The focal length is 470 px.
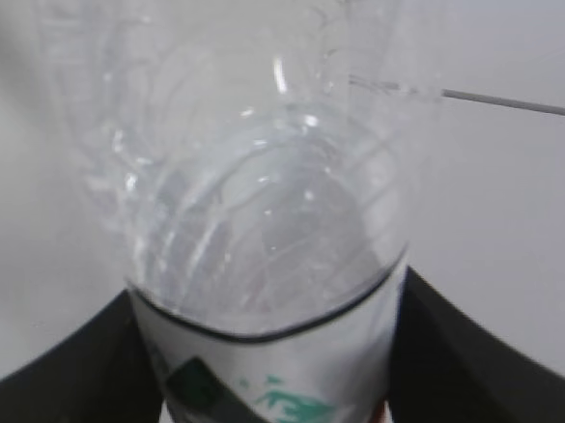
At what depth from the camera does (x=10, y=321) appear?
232 mm

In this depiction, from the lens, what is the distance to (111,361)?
0.08 metres

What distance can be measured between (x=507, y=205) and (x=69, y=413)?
40.4 centimetres

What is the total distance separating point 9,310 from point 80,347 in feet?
0.59

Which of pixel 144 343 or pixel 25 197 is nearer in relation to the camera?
pixel 144 343

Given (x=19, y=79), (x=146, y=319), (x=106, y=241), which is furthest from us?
(x=106, y=241)

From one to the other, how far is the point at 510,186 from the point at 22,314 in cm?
37.0

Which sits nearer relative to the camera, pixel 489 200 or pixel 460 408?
pixel 460 408

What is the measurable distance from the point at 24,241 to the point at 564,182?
1.297 ft

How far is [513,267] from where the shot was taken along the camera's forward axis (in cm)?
38.9

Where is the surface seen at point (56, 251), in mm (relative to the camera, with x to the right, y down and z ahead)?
(-116, 20, 245)

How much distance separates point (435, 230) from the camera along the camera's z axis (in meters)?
0.41

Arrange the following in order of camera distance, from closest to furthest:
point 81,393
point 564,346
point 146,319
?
point 81,393 → point 146,319 → point 564,346

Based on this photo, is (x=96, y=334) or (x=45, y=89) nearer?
(x=96, y=334)

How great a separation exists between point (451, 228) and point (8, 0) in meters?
0.35

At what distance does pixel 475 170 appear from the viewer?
1.367ft

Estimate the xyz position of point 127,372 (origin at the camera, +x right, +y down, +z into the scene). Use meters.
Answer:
(-0.026, 0.027, 0.081)

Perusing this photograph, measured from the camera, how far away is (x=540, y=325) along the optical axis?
37.7cm

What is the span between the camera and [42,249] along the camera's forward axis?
0.24 m

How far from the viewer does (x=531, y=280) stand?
15.11 inches

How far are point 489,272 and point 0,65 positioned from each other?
1.191 feet

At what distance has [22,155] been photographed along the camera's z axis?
0.21 m

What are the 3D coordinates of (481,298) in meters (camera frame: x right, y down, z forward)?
(0.160, 0.070, 0.388)
